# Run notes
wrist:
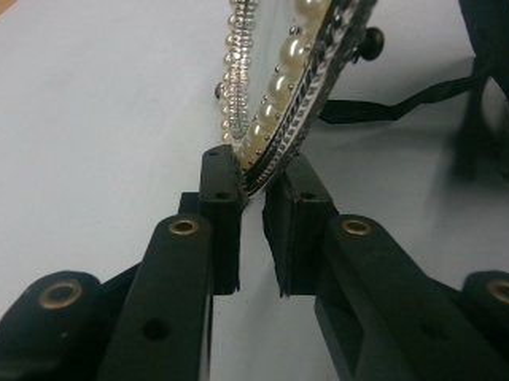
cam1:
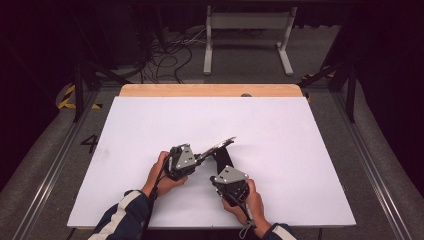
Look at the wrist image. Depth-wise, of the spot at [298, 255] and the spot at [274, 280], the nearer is the spot at [298, 255].
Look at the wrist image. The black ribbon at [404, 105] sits 15.8 centimeters from the camera.
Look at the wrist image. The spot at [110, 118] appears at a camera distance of 18.7 centimeters.
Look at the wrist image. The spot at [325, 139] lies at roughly 15.6 centimeters from the camera.
